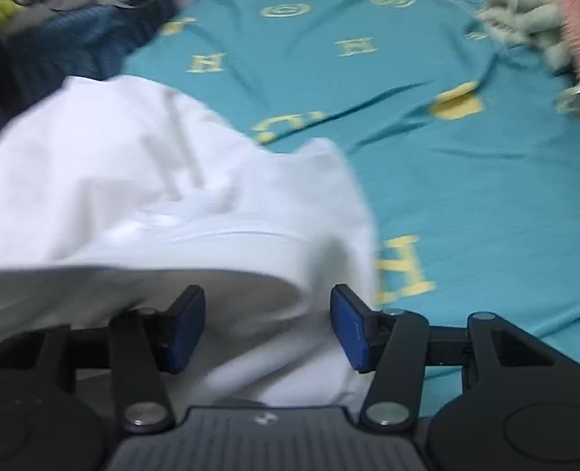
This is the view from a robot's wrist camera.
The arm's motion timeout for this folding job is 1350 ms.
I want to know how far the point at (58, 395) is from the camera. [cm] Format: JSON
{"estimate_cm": 5.8}
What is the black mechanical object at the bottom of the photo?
It is a gripper.
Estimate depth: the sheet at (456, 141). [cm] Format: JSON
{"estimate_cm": 32.7}
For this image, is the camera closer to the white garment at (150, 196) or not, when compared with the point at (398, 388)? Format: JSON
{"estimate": false}
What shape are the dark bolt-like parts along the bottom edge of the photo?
They are round.
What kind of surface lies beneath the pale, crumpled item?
It lies on a teal fabric with a yellow pattern.
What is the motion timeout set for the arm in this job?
The motion timeout is 1350 ms.
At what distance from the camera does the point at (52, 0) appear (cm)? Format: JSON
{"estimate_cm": 84.8}
